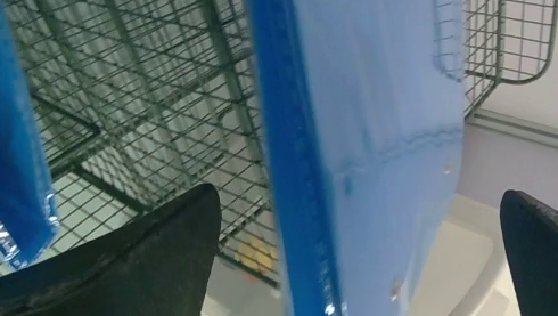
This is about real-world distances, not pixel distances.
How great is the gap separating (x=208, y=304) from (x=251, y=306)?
3.2 centimetres

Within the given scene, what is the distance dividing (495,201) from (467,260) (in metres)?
0.597

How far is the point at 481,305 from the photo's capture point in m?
0.277

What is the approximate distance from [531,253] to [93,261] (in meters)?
0.097

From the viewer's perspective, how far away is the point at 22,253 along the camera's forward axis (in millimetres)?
185

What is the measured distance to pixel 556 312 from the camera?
0.099 metres

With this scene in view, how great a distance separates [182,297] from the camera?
128 mm

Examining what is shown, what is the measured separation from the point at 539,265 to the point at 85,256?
9.9cm

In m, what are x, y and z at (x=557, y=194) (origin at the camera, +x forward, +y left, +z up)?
(0.775, -0.476, -0.064)

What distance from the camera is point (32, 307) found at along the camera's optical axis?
7.5 centimetres

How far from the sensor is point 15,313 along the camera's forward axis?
7.1 centimetres

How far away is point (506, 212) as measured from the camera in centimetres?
13.5

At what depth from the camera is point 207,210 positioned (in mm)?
147

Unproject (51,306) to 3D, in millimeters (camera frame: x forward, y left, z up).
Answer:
(78, 33, -22)

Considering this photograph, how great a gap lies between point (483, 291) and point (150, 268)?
0.233 meters

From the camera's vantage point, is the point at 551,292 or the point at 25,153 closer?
the point at 551,292

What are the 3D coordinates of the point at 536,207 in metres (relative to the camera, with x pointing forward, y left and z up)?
(0.112, -0.063, -0.012)

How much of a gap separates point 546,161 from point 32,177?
0.833m

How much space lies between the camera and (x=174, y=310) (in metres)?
0.122
